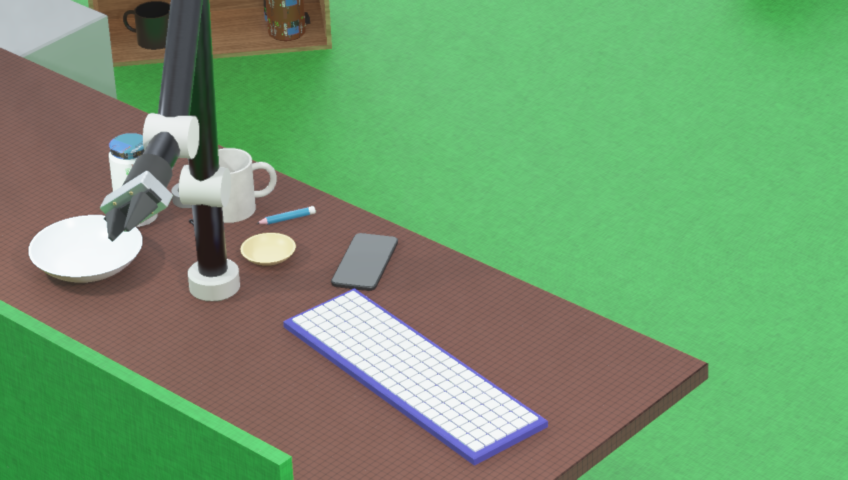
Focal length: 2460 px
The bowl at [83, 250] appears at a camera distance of 3.76m.
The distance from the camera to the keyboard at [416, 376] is 3.43m.
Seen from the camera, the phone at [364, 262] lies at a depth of 3.70m.
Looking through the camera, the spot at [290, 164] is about 5.31m away.
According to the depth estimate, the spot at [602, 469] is 4.37m from the camera.
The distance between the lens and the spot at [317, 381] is 3.46m.
